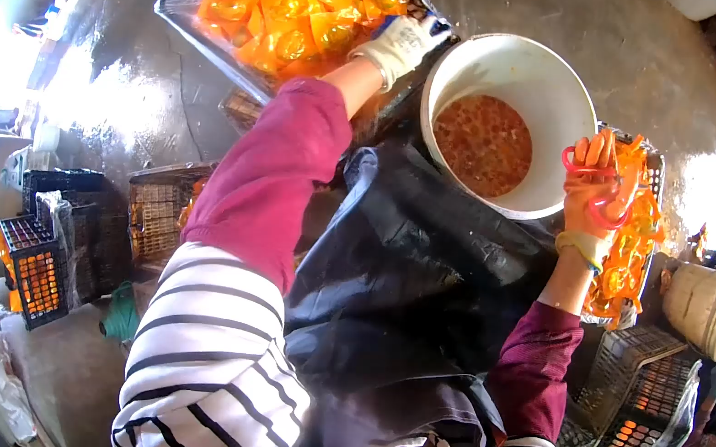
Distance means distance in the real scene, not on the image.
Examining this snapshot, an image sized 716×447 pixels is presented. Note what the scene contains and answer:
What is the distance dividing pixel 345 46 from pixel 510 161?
18.86 inches

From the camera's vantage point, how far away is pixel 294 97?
0.246 meters

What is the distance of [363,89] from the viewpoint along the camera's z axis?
32.7cm

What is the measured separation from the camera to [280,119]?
9.14 inches

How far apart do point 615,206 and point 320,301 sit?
1.340ft

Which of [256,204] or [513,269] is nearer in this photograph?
[256,204]

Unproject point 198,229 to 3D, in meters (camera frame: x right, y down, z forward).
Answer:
(-0.110, 0.005, 0.173)

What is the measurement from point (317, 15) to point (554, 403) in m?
0.629

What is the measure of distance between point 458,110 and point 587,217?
0.499 meters

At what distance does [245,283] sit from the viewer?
15.6 cm

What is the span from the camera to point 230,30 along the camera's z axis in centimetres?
36.7

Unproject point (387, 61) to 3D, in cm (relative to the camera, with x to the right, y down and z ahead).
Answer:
(3.6, -20.8, 31.8)

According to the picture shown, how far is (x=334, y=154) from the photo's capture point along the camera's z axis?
0.892 ft

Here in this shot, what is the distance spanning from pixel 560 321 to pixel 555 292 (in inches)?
1.42

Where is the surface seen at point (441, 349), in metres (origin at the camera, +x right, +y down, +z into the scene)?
(0.124, 0.193, 0.386)

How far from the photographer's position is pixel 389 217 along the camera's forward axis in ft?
1.123

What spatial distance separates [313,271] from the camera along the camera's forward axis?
382 millimetres

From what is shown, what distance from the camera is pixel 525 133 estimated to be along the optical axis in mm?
600

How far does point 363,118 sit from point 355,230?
203mm
